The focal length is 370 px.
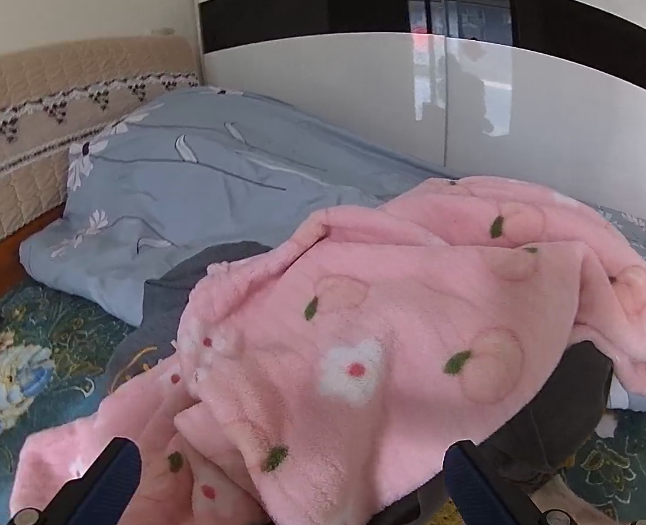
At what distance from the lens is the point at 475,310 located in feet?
0.629

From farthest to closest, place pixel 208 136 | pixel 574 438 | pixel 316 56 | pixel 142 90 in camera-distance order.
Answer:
1. pixel 316 56
2. pixel 142 90
3. pixel 208 136
4. pixel 574 438

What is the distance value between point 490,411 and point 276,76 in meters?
1.571

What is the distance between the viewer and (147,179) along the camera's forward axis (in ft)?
2.212

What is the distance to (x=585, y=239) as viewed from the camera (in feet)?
0.735

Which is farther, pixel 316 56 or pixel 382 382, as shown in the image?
pixel 316 56

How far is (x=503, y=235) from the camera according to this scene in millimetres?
244

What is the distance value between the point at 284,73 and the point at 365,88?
1.145 feet

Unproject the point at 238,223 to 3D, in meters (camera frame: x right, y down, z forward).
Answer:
(-0.153, -0.074, 0.658)

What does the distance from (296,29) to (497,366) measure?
1655mm

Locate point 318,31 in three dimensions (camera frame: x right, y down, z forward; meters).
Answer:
(0.007, -1.025, 1.372)

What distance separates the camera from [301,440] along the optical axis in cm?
15.0

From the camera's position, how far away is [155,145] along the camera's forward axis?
695 mm

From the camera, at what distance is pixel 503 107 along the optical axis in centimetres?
121.8

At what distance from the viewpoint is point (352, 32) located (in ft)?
4.362

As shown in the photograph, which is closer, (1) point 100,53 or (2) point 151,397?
(2) point 151,397

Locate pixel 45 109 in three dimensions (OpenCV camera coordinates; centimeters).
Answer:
(-70.3, -45.7, 70.0)

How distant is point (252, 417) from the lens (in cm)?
15.7

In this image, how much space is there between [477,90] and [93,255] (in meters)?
1.379

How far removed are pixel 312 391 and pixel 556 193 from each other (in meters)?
0.277

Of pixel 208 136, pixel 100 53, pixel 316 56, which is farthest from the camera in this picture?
pixel 316 56

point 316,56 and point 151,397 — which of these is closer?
point 151,397

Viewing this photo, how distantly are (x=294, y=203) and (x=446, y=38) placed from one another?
42.03 inches
